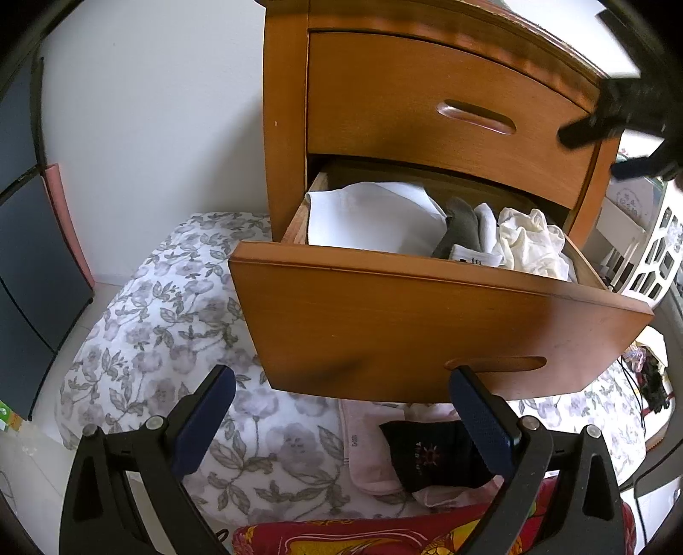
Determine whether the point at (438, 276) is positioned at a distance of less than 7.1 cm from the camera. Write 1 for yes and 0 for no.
0
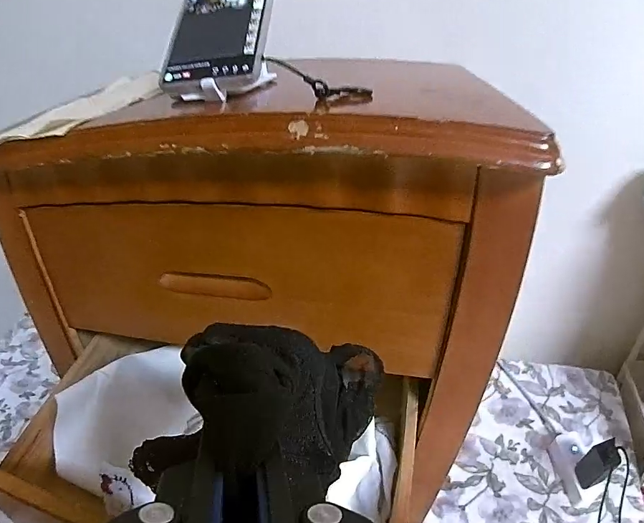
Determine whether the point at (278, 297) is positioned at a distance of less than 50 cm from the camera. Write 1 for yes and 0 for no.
1
